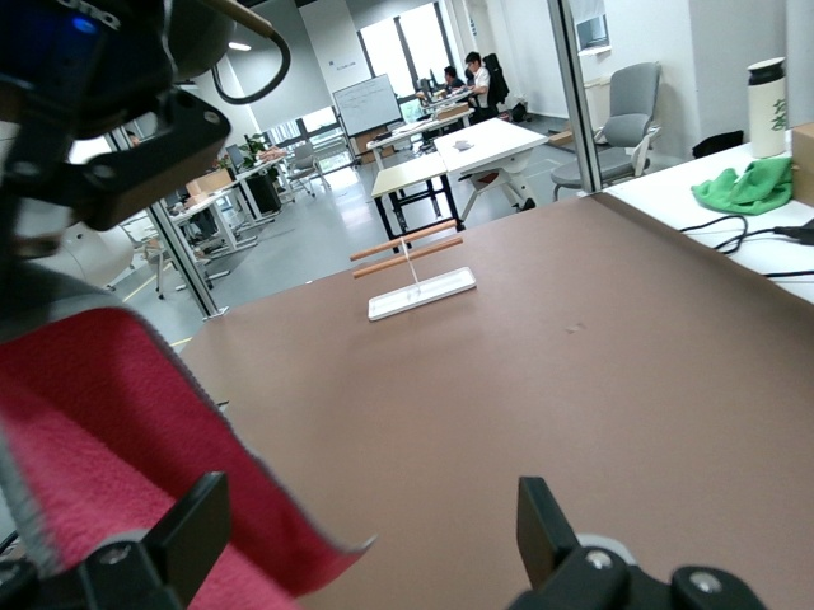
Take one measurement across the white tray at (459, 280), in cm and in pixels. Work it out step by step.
True span ≈ 23.8 cm
Edges: (369, 311), (473, 275)
Span in the image = √((473 − 369)² + (311 − 275)²) = 110 px
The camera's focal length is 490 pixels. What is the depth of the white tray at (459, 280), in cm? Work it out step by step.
Depth = focal length × true span / span in the image = 490 × 23.8 / 110 = 106.0 cm
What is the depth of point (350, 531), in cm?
54.6
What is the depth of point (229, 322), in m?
1.366
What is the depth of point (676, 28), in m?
2.356
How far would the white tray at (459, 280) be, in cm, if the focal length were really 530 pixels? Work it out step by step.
Depth = focal length × true span / span in the image = 530 × 23.8 / 110 = 114.7 cm
